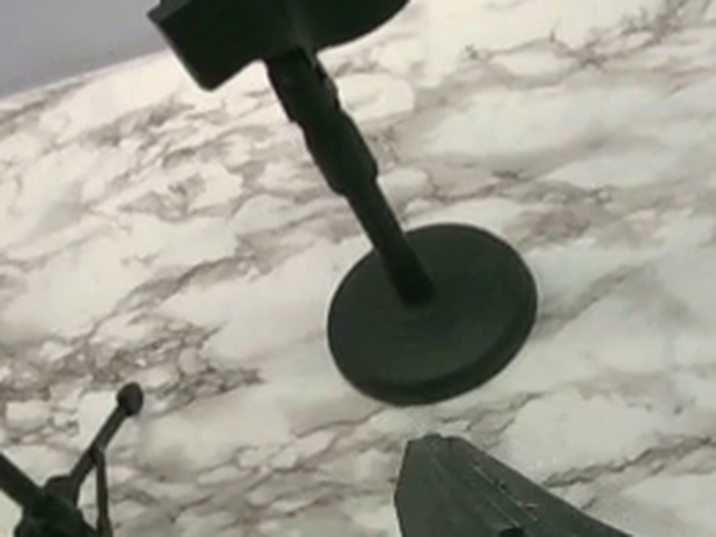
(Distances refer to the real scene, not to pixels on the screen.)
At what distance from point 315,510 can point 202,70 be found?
0.23m

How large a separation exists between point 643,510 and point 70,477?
0.876 ft

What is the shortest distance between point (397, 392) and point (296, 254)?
0.450 feet

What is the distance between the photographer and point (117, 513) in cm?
57.8

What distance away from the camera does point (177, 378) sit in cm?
62.7

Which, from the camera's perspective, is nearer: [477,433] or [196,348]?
[477,433]

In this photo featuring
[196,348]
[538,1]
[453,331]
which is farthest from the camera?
[538,1]

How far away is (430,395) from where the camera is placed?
1.803 feet

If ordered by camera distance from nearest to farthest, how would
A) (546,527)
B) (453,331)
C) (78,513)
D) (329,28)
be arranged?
(546,527) → (329,28) → (78,513) → (453,331)

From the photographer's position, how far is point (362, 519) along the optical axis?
522 mm

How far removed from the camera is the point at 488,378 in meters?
0.55

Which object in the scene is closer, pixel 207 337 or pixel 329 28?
pixel 329 28

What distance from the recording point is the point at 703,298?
1.762ft

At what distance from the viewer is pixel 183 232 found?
71.0cm

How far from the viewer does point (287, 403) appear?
1.916 feet

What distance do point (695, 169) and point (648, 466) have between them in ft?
0.57

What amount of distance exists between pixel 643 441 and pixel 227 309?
255 millimetres

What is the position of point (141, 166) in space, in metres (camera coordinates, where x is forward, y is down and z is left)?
(0.778, -0.074, 0.157)

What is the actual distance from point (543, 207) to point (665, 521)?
19.6cm

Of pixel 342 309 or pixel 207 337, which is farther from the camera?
pixel 207 337

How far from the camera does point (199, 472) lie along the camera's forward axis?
0.58 meters

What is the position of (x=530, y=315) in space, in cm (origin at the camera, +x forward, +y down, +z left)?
(55.8, 2.4, -8.3)

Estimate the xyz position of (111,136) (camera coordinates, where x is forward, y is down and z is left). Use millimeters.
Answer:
(817, -101, 188)
